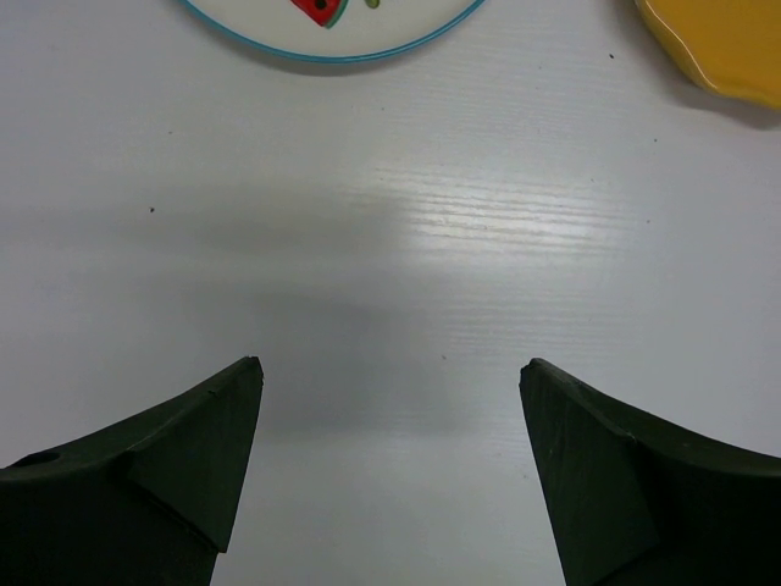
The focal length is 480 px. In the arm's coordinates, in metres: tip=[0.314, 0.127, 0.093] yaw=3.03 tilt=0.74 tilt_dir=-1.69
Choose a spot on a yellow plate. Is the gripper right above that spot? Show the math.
Yellow plate: at (723, 42)
Going straight down, the gripper lands at: (390, 315)
Error right in the picture: about 0.164 m
Error up in the picture: about 0.137 m
Picture right, in the arm's axes = (cos(yaw), sin(yaw)) = (cos(3.03), sin(3.03)) = (-0.994, 0.111)
Picture up, in the arm's axes = (-sin(yaw), cos(yaw)) = (-0.111, -0.994)
Move = error right * picture right + error up * picture up = 0.164 * (-0.994, 0.111) + 0.137 * (-0.111, -0.994) = (-0.178, -0.118) m
New position = tip + move = (0.314, 0.127) + (-0.178, -0.118) = (0.136, 0.009) m
Distance to move = sqrt((-0.178)^2 + (-0.118)^2) = 0.214 m
Lined up (within 0.02 m)? 0.214 >= 0.02, so no
